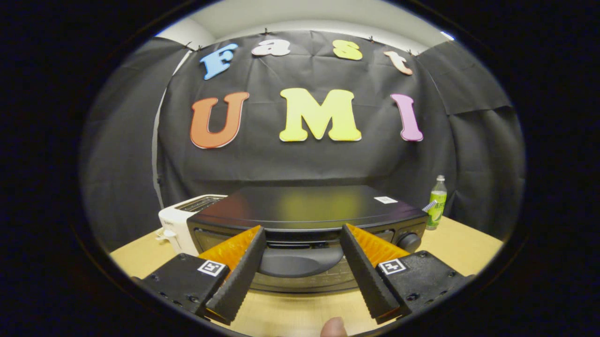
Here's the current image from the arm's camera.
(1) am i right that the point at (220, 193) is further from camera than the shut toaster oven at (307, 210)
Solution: yes
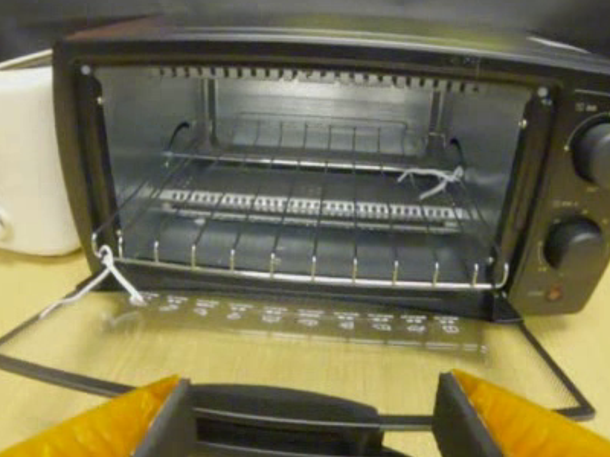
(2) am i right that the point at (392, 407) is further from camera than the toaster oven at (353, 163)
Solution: no
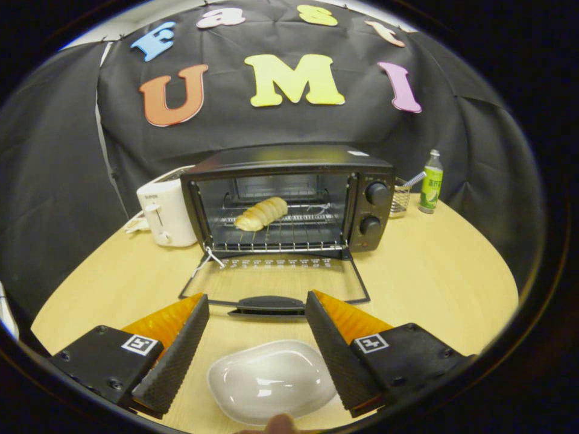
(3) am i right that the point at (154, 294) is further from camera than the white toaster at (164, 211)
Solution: no
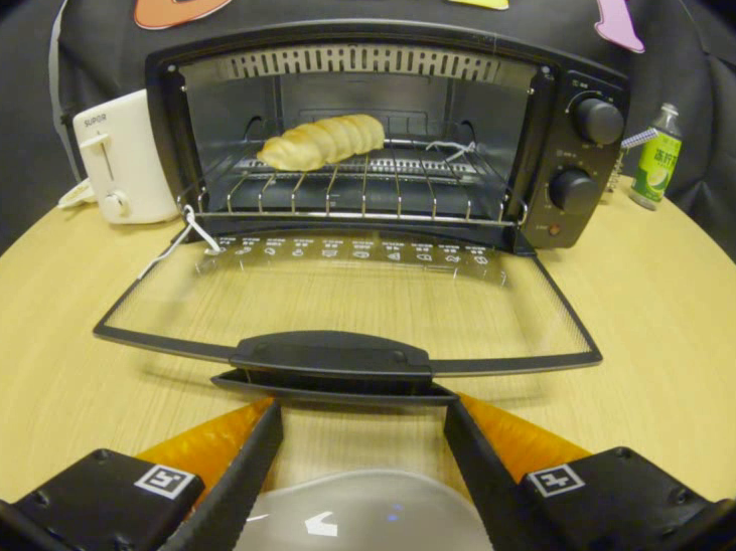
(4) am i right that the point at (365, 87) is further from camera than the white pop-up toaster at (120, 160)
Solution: yes
